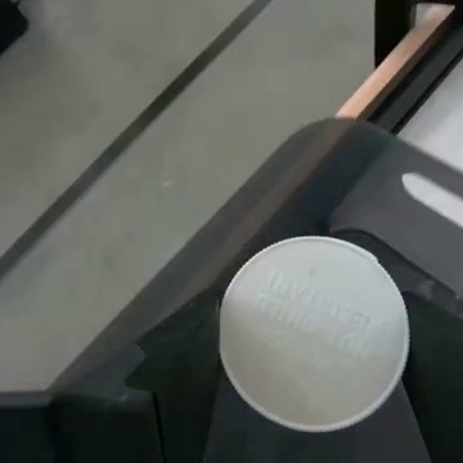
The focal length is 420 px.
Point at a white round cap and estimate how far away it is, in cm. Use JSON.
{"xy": [314, 336], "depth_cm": 9.3}
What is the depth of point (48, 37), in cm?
192.2
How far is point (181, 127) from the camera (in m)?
1.485
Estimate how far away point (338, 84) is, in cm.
137.8
